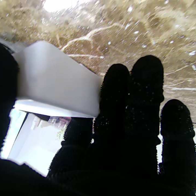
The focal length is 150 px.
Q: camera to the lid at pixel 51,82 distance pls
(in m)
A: 0.073 m
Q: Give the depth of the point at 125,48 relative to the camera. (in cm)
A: 22.5 cm
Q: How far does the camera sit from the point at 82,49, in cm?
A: 25.5 cm
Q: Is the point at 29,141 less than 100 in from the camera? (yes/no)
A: yes
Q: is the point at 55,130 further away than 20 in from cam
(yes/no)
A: yes
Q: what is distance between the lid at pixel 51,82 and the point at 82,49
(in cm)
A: 19.7 cm
